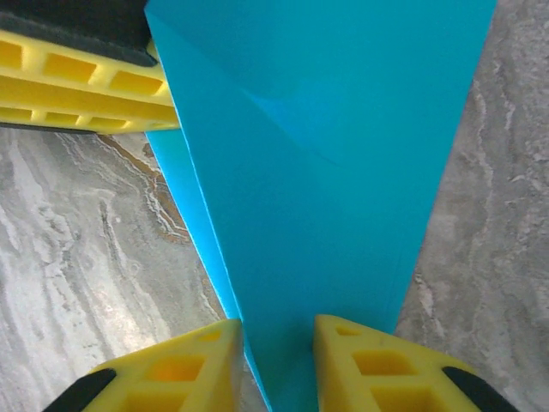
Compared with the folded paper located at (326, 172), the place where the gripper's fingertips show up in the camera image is lower.
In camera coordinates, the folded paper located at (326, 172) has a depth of 0.089 m.
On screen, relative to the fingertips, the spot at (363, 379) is lower.
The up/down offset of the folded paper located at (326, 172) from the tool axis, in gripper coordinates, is 0.042 m up.
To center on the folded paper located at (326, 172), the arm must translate right.
